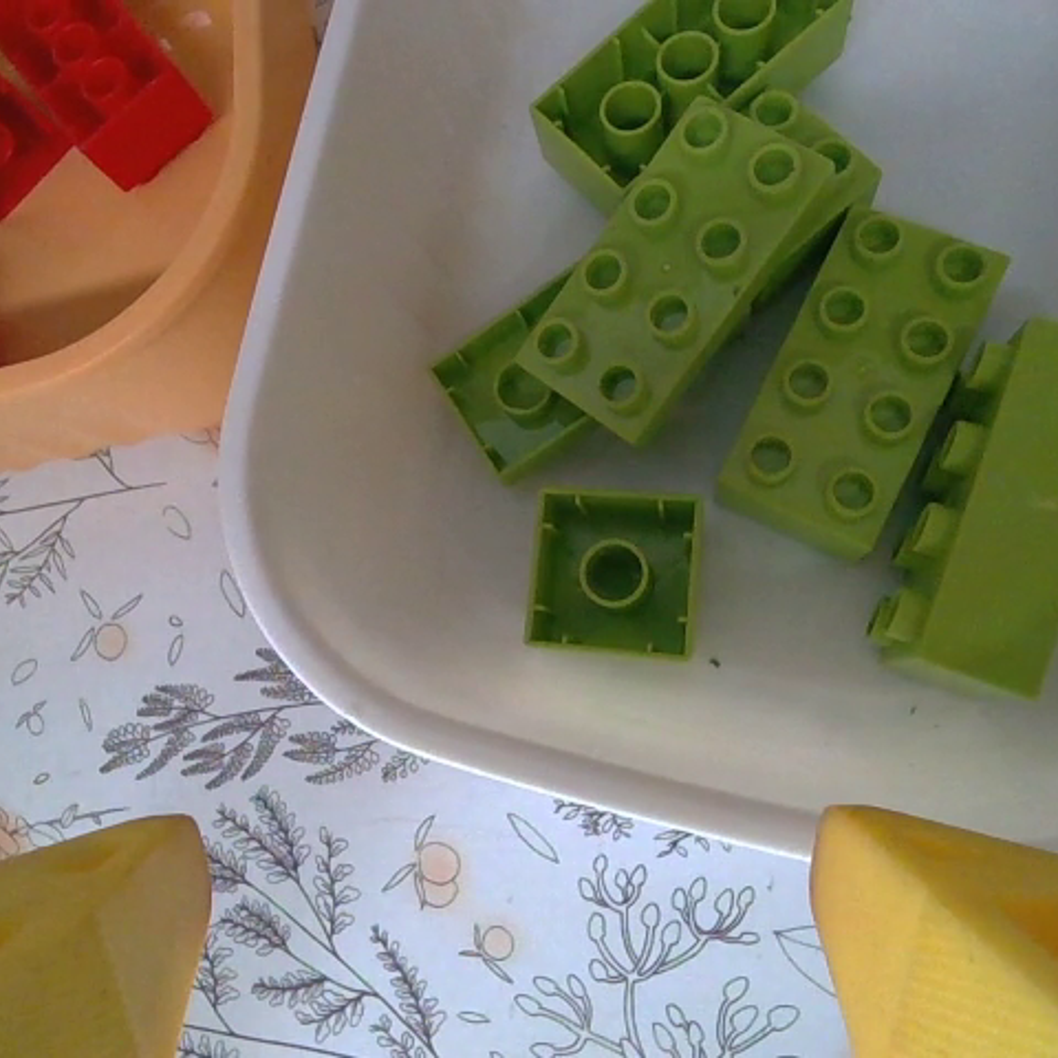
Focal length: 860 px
[request] Where, left or right, would the orange tray located at (113, 292) be in a left-right mirrored copy of the picture?
[reply] right
[request] If this photo were placed immediately to the right of another photo, would the white tray located at (1030, 126) be closer to the join than to this photo's outer edge?
[reply] no
